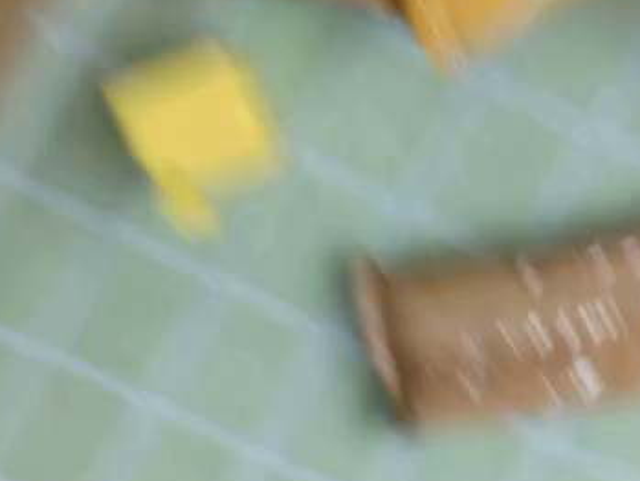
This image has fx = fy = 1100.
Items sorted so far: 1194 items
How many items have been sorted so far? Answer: 1194 items
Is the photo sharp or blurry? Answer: Blurry, with motion blur.
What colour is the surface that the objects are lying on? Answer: It is pale green with light bluish lines.
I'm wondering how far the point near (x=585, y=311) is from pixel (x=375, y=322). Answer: 6.2 centimetres
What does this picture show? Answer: A blurry view of a small yellow object and a brown, roughly cylindrical object lying on a green surface with pale crossing lines, with part of an orange-yellow object at the top edge.
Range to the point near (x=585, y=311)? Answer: 32.5 centimetres
